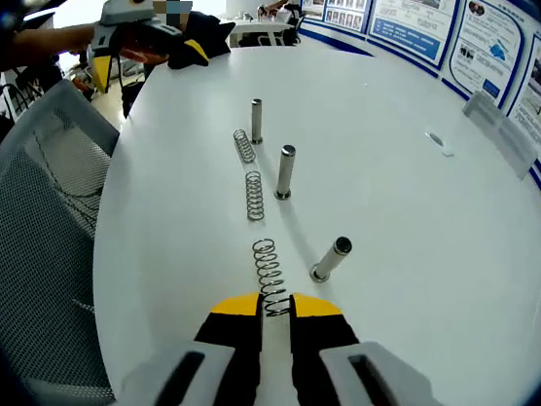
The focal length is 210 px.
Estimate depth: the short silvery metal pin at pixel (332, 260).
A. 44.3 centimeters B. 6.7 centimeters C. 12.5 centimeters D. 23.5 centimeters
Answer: C
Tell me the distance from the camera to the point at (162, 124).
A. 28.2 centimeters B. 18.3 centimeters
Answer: A
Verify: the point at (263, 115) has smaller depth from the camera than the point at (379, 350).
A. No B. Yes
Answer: A
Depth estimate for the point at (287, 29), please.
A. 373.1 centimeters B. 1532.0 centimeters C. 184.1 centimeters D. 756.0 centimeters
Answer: C
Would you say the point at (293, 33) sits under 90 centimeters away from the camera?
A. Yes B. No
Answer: B
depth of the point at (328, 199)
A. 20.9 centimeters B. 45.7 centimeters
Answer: A
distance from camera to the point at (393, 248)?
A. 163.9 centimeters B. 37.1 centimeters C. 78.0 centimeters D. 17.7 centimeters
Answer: D
